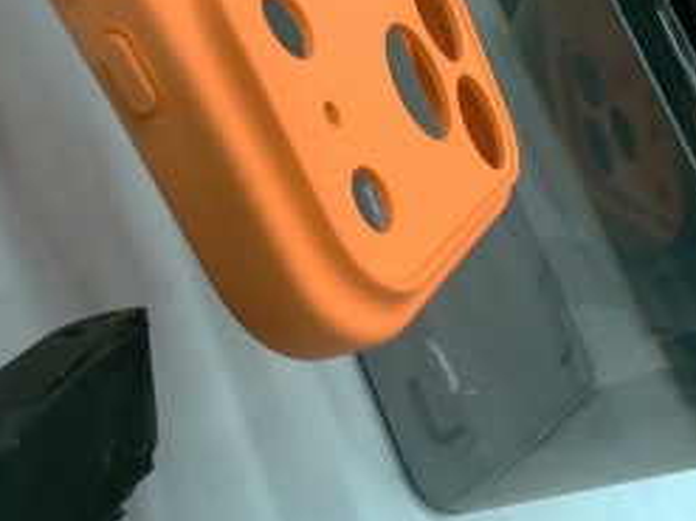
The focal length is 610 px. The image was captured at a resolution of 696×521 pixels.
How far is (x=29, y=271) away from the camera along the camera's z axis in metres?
0.118

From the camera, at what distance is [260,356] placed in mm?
148

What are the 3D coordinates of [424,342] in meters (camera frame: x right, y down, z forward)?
(0.025, 0.026, 0.196)

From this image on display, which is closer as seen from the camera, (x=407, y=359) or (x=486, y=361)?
(x=407, y=359)

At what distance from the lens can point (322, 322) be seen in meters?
0.065

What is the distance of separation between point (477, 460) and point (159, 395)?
108 millimetres

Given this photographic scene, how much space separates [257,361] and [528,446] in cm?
11.6

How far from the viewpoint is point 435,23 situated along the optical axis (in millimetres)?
107

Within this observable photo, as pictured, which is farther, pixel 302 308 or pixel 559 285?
pixel 559 285

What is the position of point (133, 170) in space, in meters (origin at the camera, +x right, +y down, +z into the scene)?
(-0.049, -0.021, 0.145)

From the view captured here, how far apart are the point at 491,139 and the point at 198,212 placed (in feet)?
0.213

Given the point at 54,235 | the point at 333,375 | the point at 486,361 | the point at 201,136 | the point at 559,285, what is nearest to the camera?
the point at 201,136

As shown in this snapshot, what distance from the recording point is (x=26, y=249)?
0.120 meters

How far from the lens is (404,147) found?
0.080 m

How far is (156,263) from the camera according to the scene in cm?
13.9

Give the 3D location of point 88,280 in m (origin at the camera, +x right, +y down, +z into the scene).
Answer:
(-0.051, 0.004, 0.126)

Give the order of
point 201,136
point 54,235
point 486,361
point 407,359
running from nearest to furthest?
1. point 201,136
2. point 54,235
3. point 407,359
4. point 486,361

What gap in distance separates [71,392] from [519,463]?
16.7 centimetres

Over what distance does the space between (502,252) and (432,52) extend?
18.1 cm

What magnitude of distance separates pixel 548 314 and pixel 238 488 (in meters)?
0.188

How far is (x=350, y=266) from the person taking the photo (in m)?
0.065

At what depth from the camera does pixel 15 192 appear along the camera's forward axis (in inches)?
4.85
